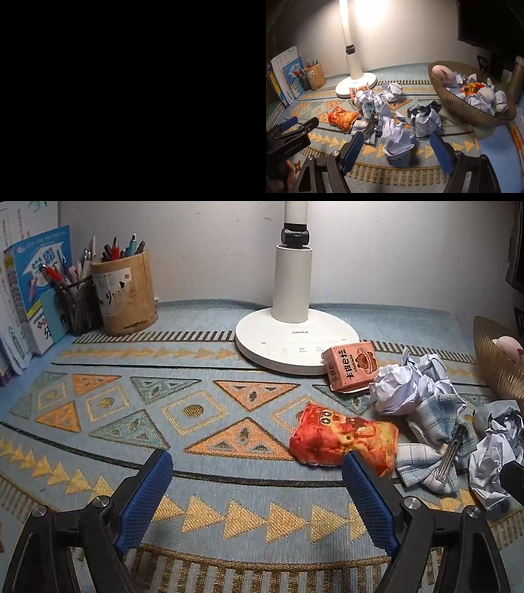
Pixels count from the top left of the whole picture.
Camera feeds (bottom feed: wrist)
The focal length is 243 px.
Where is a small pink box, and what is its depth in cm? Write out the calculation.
Position in the image: (352, 368)
Edges: (346, 344), (356, 391)
Size in pixels = √((356 - 346)² + (391 - 344)²) = 48 px
Actual size ≈ 4.7 cm
Depth = focal length · actual size / size in pixels = 243 · 4.7 / 48 = 23.8 cm
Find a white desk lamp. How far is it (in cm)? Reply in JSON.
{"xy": [296, 343], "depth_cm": 26.9}
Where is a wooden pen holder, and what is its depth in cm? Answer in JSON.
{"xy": [125, 292], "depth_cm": 29.4}
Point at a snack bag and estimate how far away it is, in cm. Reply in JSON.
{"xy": [341, 439], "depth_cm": 16.1}
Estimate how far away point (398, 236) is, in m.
0.28
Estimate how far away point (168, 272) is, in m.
0.36
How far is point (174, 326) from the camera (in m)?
0.35
